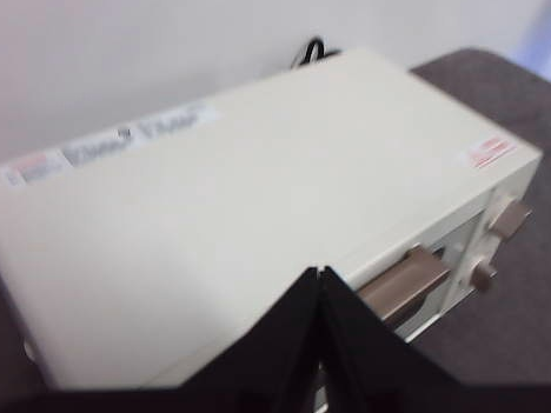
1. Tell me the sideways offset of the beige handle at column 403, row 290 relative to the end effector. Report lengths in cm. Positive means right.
5.0
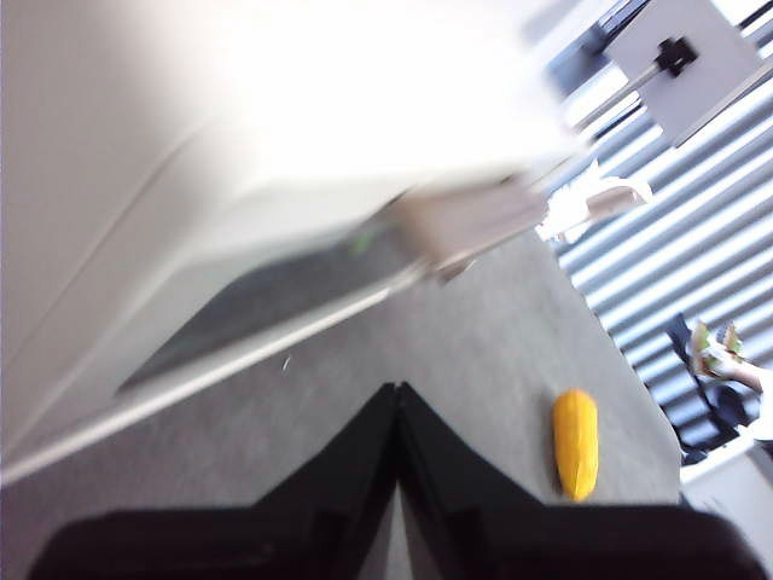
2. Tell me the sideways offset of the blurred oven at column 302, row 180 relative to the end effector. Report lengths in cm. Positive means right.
-2.0
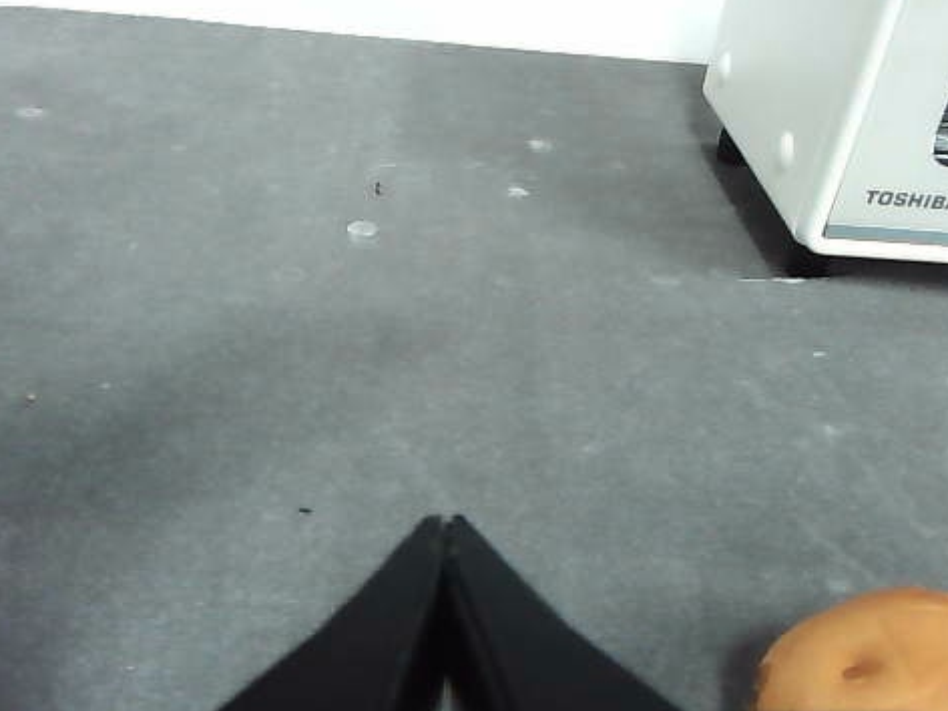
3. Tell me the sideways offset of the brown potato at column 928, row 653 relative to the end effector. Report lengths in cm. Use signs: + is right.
10.4
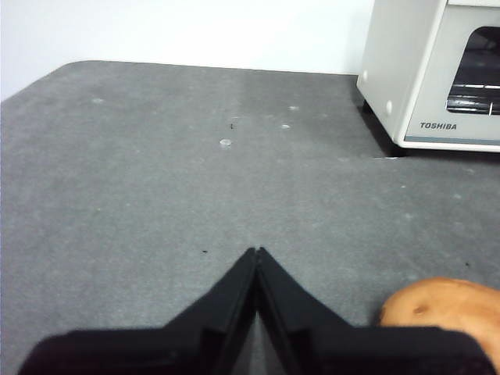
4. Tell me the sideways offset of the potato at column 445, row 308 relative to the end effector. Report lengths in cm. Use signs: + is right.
10.3
